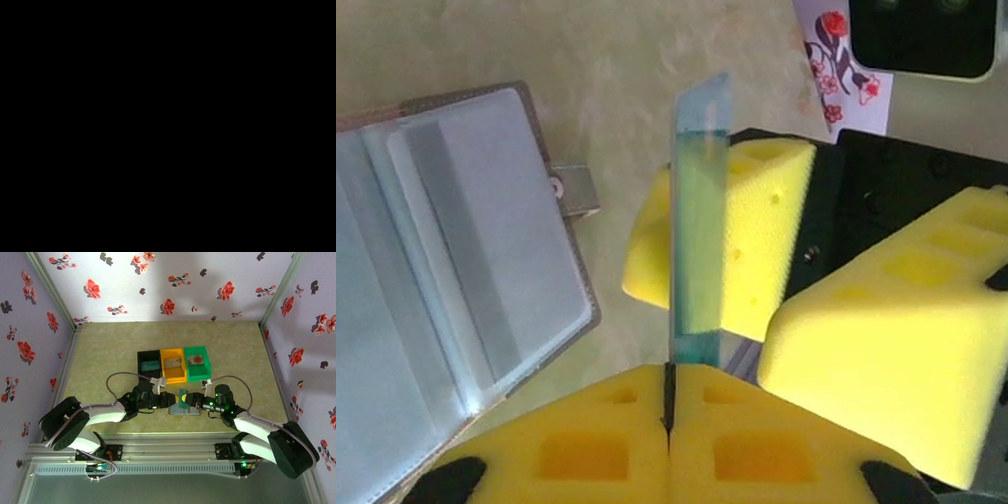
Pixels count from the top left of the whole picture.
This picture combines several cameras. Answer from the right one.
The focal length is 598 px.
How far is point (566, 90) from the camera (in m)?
0.265
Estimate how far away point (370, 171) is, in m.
0.168
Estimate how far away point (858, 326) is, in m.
0.094
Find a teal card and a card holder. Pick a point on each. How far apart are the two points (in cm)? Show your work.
Teal card: at (697, 222), depth ≈ 9.0 cm
Card holder: at (347, 283), depth ≈ 15.7 cm
Offset across the image ≈ 9.1 cm
Depth offset = 15.7 - 9.0 = 6.7 cm
Distance = √(offset across the image² + depth offset²) = √(9.1² + 6.7²) = 11.3 cm
